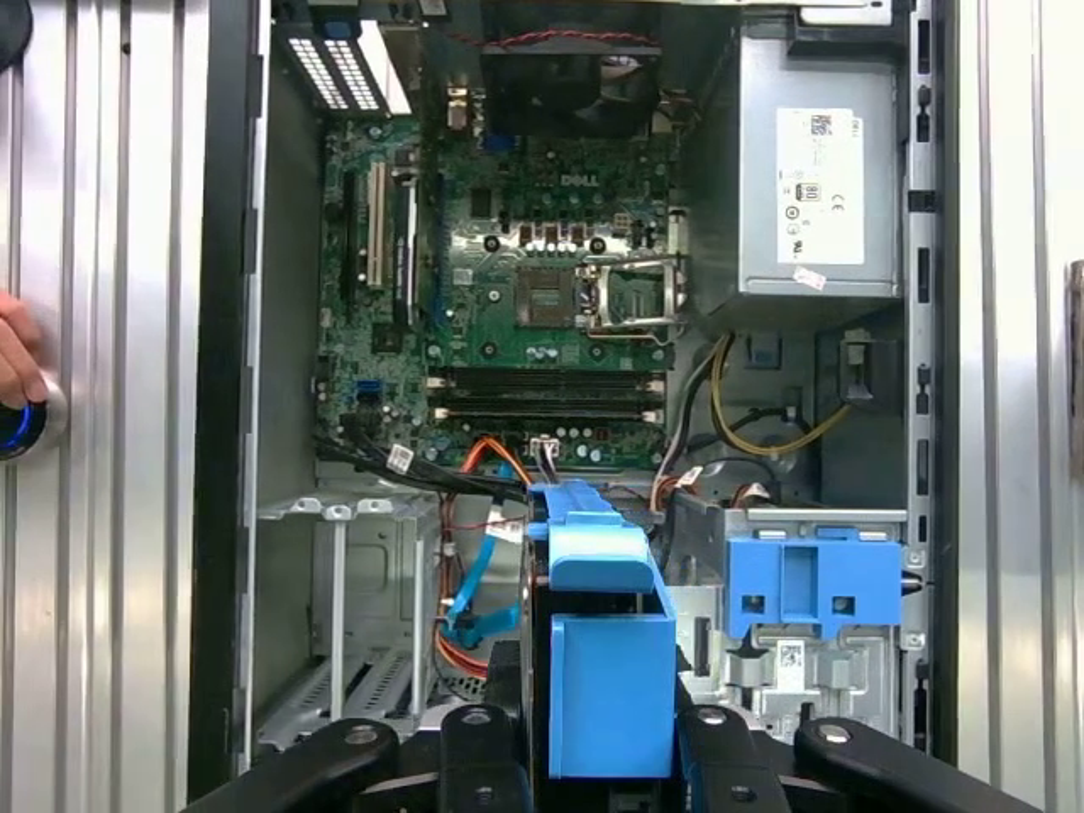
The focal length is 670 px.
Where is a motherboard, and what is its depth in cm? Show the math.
Location: (502, 280)
Edges: (322, 287), (678, 304)
Span in pixels = sqrt((678 - 322)^2 + (304 - 287)^2) = 356 px
Physical span: about 24.5 cm
Distance from the camera = focal length * physical span / span in pixels = 670 * 24.5 / 356 = 46.1 cm
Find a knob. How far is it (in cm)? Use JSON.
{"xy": [31, 427], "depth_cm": 46.3}
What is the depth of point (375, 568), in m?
0.480
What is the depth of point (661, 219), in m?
0.472
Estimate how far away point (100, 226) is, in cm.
49.1
